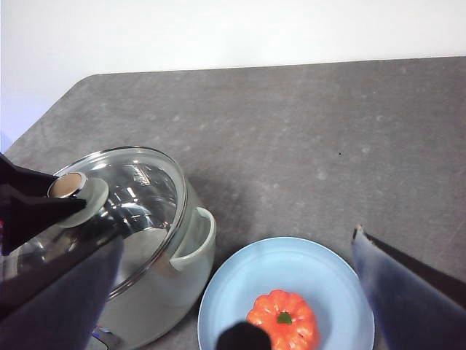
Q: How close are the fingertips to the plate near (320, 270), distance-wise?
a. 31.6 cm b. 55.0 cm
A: a.
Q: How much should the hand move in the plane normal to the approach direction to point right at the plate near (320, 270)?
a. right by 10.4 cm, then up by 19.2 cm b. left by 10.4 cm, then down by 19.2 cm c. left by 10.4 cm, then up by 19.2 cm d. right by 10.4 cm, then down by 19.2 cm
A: d.
